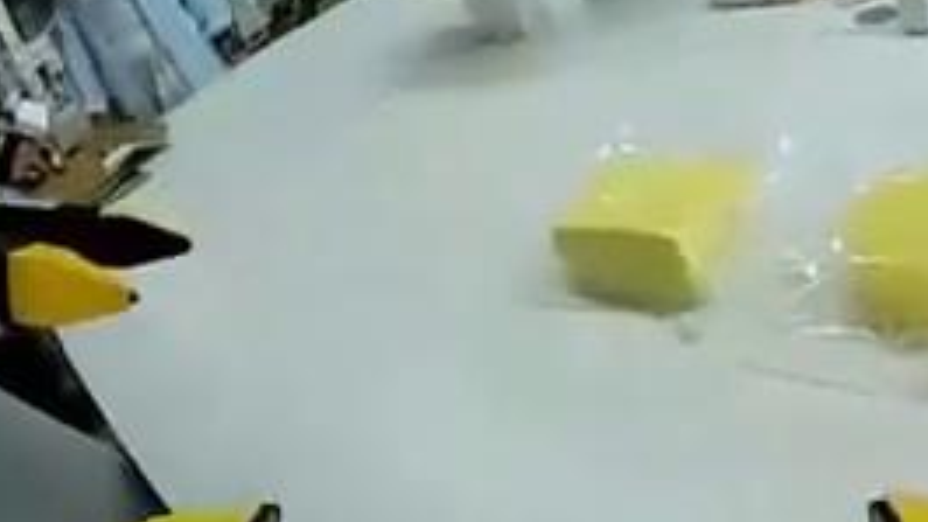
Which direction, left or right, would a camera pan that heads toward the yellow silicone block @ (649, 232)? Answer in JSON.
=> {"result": "right"}
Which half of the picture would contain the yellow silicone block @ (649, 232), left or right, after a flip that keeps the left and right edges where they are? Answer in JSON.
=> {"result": "right"}
